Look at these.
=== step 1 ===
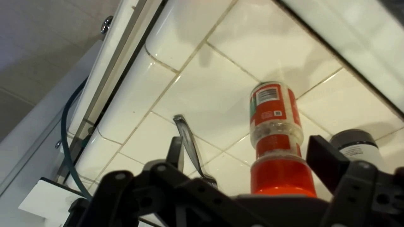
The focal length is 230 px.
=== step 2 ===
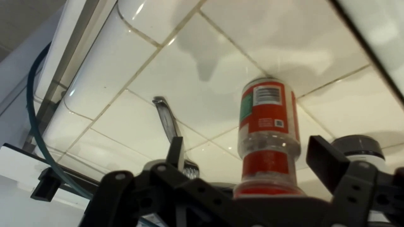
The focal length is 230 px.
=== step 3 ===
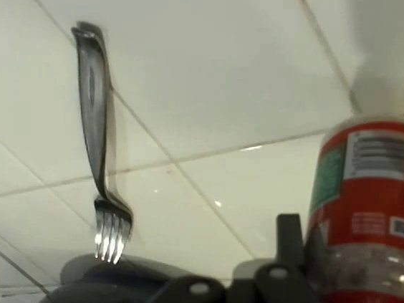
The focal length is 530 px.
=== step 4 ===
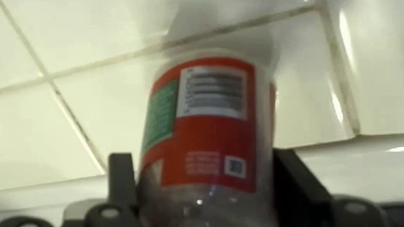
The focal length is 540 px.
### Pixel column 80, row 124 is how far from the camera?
The picture puts pixel column 80, row 124 at a depth of 242 mm.

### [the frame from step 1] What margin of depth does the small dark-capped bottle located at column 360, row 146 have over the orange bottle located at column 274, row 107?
The small dark-capped bottle located at column 360, row 146 is farther from the camera than the orange bottle located at column 274, row 107 by 32 mm.

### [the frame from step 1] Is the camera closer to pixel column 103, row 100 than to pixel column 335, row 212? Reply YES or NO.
NO

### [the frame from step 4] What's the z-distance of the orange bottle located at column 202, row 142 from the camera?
The camera's distance to the orange bottle located at column 202, row 142 comes out to 148 mm.

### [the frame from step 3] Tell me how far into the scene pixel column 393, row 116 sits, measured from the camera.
Along the camera's viewing axis, pixel column 393, row 116 is 169 mm out.

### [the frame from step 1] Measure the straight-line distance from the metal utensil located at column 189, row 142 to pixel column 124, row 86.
The actual distance between the metal utensil located at column 189, row 142 and pixel column 124, row 86 is close to 109 mm.

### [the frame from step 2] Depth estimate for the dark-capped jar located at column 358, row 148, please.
The distance from the camera to the dark-capped jar located at column 358, row 148 is 212 mm.

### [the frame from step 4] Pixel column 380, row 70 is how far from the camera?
As far as I can tell, pixel column 380, row 70 is 207 mm from the camera.

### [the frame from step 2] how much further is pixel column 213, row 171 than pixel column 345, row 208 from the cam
From the viewpoint, pixel column 213, row 171 is farther than pixel column 345, row 208 by approximately 279 mm.

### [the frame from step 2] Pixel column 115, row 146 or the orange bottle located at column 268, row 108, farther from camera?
Comparing the orange bottle located at column 268, row 108 and pixel column 115, row 146, the more distant object is pixel column 115, row 146.

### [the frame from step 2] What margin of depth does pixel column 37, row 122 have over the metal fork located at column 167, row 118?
Depth-wise, pixel column 37, row 122 exceeds the metal fork located at column 167, row 118 by 83 mm.

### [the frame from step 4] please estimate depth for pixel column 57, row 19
Seen from the camera, pixel column 57, row 19 lies at a depth of 206 mm.

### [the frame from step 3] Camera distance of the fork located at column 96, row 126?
In camera coordinates, the fork located at column 96, row 126 has a depth of 294 mm.

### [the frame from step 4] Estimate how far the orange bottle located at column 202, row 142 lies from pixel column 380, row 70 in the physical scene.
The estimated distance from the orange bottle located at column 202, row 142 to pixel column 380, row 70 is 89 mm.

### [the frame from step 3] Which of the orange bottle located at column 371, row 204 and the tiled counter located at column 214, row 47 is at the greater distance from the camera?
For the orange bottle located at column 371, row 204 versus the tiled counter located at column 214, row 47, the deeper object is the tiled counter.

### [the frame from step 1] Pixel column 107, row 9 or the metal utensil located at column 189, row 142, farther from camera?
Of pixel column 107, row 9 and the metal utensil located at column 189, row 142, the more distant from the viewpoint is pixel column 107, row 9.

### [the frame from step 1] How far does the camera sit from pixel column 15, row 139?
As far as I can tell, pixel column 15, row 139 is 623 mm from the camera.

